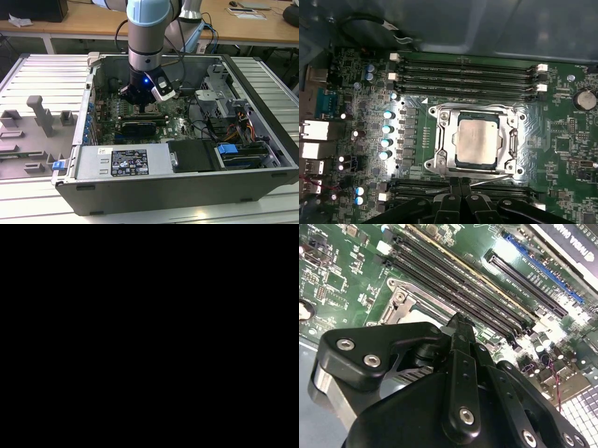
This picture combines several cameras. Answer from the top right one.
distance the cpu cover near (x=442, y=139) and the surface at (x=391, y=112)
Give it in centimeters.
Answer:
5.8
distance the surface at (x=349, y=21) and the surface at (x=468, y=149)
Give it in centimeters.
Answer:
15.2
distance the surface at (x=483, y=32) and the surface at (x=454, y=25)
Give it in centimeters.
Answer:
2.6
distance the surface at (x=556, y=198) and the surface at (x=490, y=46)
Give it in centimeters.
Answer:
16.9
distance camera the cpu cover near (x=442, y=139)
Give it in centimeters.
Answer:
18.7
Could you figure out which of the surface at (x=391, y=112) and the surface at (x=454, y=25) is farther away?
Answer:
surface at (x=391, y=112)
Would you say the surface at (x=468, y=149) is behind the surface at (x=483, y=32), depth-wise, from the camera's view?
Answer:
yes
